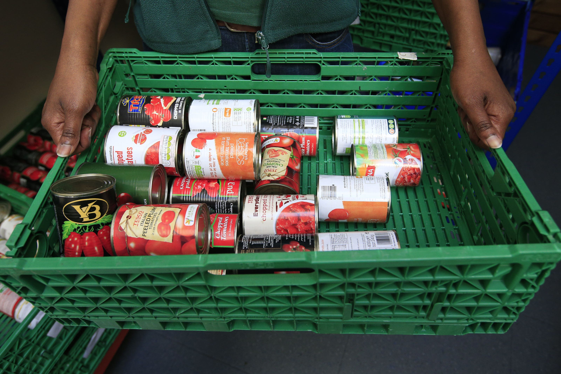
Whats the length of the dark green can @ (x=133, y=181)
Options: 4.4 in | 8.2 in
Answer:
4.4 in
Which of the can metal lid @ (x=82, y=185) and the tesco can @ (x=160, y=230) is the physically bigger object?
Options: the can metal lid | the tesco can
Answer:
the tesco can
Who's farther from the camera here, the blue jeans or the can metal lid @ (x=82, y=185)?
Options: the blue jeans | the can metal lid
Answer:
the blue jeans
Let me check the distance from the tesco can @ (x=160, y=230) to the blue jeans @ (x=289, y=42).
Options: 26.5 in | 13.7 in
Answer:
13.7 in
